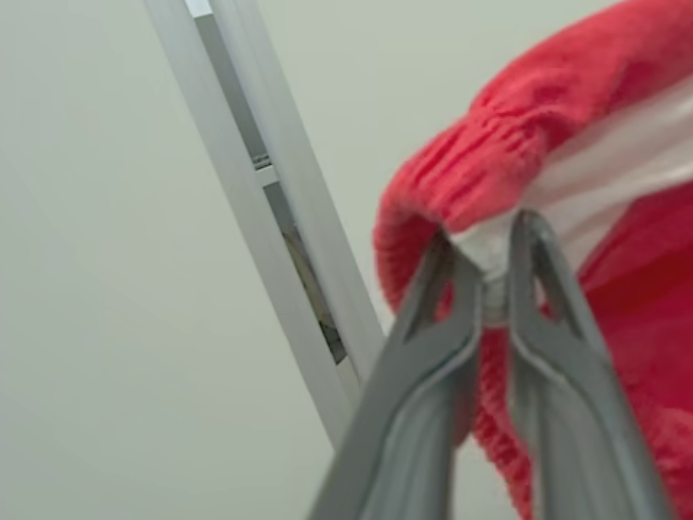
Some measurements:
Q1. Tell me how far into the scene the point at (48, 29) sits, measured from the camera.
A1. ~57.9cm.

Q2. How far off is the point at (204, 287) from whoever took this picture?
A2. ~62.6cm.

Q3. Measure the straight-line distance from the point at (313, 15) to the point at (48, 29).
A3. ~21.3cm.

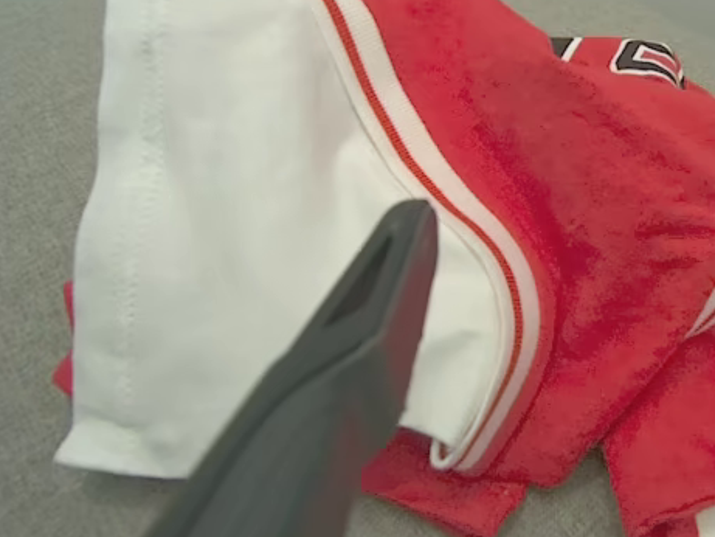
Q4. Tell me how far into the scene the jersey near (500, 224) sits, measured from the camera.
A4. ~19.6cm.

Q5. How far off is the point at (438, 5) from whoever took this picture?
A5. ~21.8cm.

Q6. Measure the straight-line distance from the point at (284, 148) to the jersey near (500, 224).
A6. ~5.7cm.

